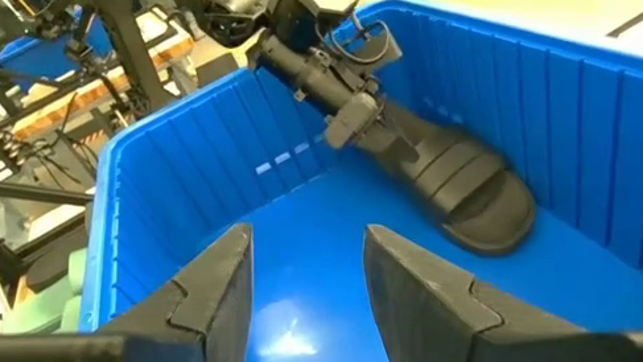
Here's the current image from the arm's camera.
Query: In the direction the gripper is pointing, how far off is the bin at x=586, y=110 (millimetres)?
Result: approx. 229 millimetres
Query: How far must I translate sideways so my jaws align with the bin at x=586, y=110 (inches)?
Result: right 9.0 inches
